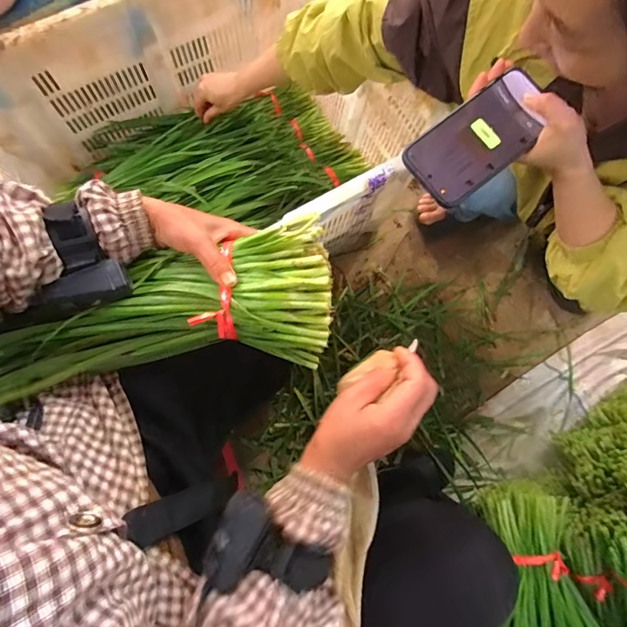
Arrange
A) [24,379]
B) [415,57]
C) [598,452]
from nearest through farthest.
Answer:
[24,379]
[415,57]
[598,452]

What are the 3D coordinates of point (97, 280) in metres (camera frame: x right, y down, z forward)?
(-0.195, -0.030, 0.360)

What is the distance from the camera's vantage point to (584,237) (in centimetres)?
47.2

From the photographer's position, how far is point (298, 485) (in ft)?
1.092

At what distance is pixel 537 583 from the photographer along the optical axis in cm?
56.0

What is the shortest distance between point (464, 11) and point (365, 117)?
0.334 meters

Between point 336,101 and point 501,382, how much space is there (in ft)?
2.337

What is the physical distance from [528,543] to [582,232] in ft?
1.464

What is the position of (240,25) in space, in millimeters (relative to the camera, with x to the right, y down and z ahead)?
(-138, -542, 749)

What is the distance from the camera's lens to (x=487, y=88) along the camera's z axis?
40.4 cm

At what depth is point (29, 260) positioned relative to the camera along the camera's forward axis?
323mm

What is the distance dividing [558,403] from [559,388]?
33 mm

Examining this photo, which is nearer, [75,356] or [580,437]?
[75,356]

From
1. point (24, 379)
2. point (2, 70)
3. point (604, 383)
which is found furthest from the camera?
point (604, 383)

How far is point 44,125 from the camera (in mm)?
708

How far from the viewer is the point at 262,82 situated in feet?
2.233

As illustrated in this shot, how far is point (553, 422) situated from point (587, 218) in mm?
548

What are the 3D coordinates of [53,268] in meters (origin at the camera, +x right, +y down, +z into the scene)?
(-0.228, -0.040, 0.350)

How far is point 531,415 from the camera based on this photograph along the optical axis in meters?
0.846

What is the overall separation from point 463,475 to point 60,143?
1018 millimetres

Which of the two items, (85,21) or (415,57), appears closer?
(415,57)

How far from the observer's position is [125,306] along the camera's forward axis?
374 mm

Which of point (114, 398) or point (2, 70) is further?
point (2, 70)
